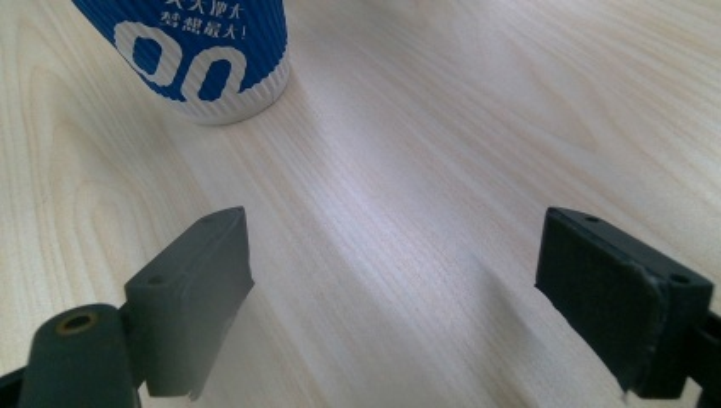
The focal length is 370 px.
[request] If I'm looking through this camera, how far away is point column 480, row 21?
a. 18 cm
b. 35 cm
c. 67 cm
d. 9 cm
[reply] a.
[request] I'm checking: point column 210, row 191 further than 30 cm from the camera?
a. No
b. Yes
[reply] a.
[request] I'm checking: point column 24, row 255 further than 8 cm from the camera?
a. Yes
b. No
[reply] a.
[request] From the camera, how far is point column 330, row 243?
a. 54 cm
b. 26 cm
c. 13 cm
d. 6 cm
[reply] c.
[request] Distance from camera to point column 538, row 152: does it exceed 7 cm?
a. No
b. Yes
[reply] b.
[request] Tell me how far it is between point column 24, row 255 and point column 210, row 191.
a. 4 cm
b. 3 cm
c. 7 cm
d. 2 cm
[reply] c.
